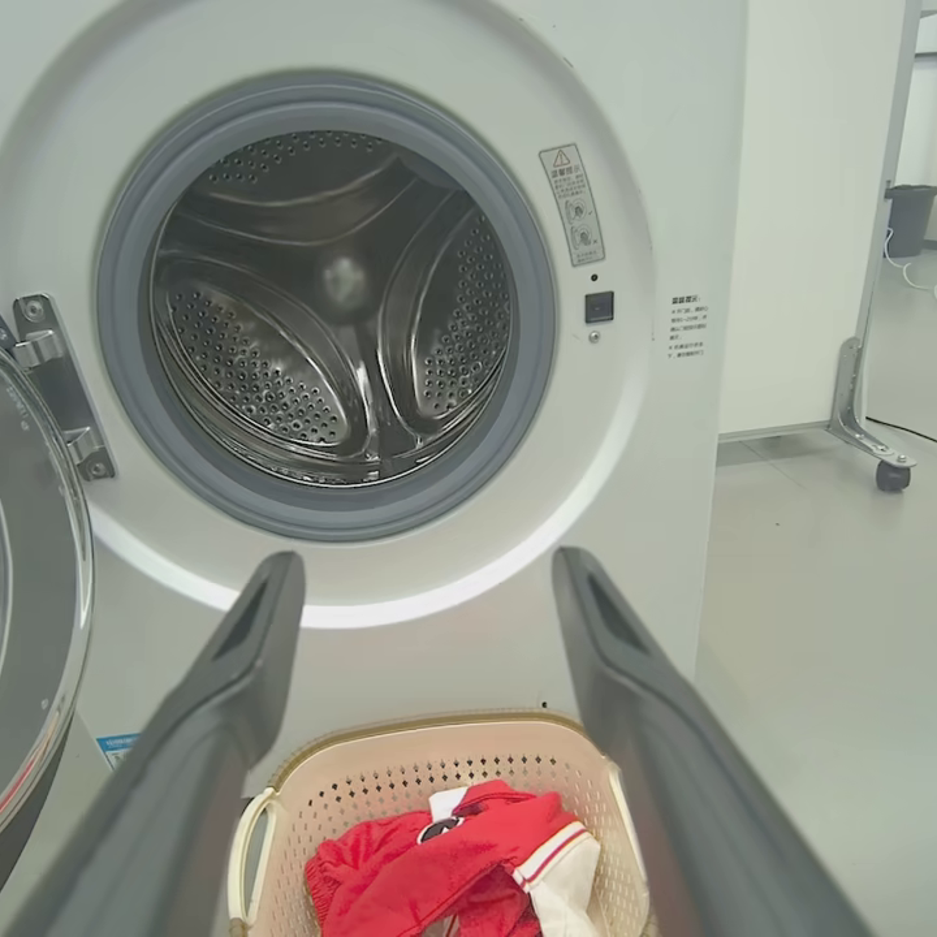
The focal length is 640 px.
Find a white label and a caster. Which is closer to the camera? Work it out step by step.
White label: pixel (564, 164), depth ≈ 42.9 cm
Caster: pixel (893, 473), depth ≈ 107.1 cm
Depths: 42.9 < 107.1
Answer: white label
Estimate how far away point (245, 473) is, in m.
0.511
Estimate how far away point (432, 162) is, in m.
0.426
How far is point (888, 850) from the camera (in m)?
0.637
